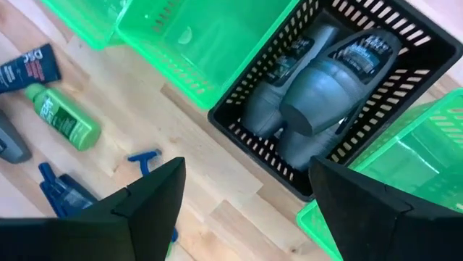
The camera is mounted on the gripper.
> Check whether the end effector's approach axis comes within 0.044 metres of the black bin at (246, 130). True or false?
True.
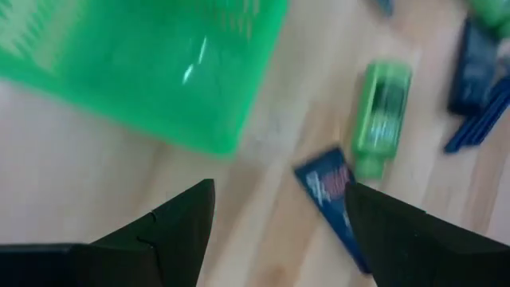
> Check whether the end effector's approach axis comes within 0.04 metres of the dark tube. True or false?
False.
